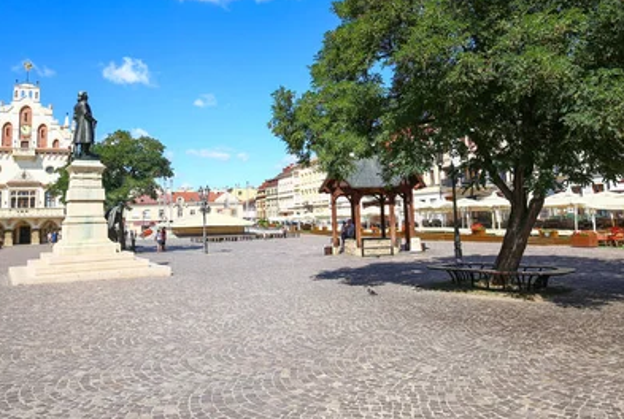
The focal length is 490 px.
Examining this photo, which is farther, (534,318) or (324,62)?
(324,62)

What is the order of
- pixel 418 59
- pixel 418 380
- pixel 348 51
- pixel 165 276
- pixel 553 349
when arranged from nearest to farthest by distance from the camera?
pixel 418 380
pixel 553 349
pixel 418 59
pixel 348 51
pixel 165 276

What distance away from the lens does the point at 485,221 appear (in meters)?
50.5

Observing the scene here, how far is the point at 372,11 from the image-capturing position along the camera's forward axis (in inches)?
448

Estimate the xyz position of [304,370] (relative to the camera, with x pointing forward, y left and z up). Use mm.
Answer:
(6540, 121, -2072)

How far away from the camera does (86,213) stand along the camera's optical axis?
63.9 feet

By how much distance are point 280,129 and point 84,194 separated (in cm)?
1032

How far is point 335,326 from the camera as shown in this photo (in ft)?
30.2

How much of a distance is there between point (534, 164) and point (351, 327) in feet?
17.3

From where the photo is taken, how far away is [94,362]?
6868 mm

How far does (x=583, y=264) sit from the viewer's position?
62.4 ft

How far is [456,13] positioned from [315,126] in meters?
4.25

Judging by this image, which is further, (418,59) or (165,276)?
(165,276)

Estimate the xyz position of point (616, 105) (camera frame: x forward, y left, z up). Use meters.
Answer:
(8.40, -5.08, 1.76)

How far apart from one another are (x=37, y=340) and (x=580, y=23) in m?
11.0

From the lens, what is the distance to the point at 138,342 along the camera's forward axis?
8058 millimetres

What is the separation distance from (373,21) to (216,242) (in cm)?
3986

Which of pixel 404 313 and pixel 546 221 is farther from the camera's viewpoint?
pixel 546 221

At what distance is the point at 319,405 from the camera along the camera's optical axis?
537 cm

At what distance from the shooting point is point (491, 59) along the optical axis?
9.19 meters

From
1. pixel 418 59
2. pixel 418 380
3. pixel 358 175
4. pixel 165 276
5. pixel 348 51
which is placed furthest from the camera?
pixel 358 175

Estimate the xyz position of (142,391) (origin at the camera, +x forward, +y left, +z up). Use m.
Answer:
(5.77, 1.99, -2.11)

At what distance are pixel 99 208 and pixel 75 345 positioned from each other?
13.3 m
